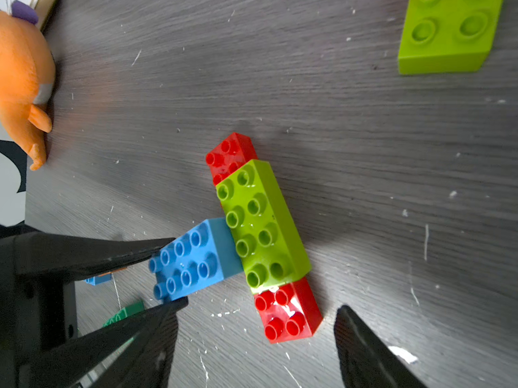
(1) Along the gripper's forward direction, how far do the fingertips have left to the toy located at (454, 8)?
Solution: 5.3 centimetres.
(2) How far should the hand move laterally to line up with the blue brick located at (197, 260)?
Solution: Left 3.8 centimetres.
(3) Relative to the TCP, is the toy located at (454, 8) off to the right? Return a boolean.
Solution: True
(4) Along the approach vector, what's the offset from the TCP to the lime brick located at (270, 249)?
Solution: 3.6 centimetres.
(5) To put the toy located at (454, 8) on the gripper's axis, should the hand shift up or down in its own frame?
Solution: Up.
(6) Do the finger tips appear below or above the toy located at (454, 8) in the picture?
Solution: Below.
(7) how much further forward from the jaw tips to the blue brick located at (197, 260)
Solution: 4.0 centimetres.
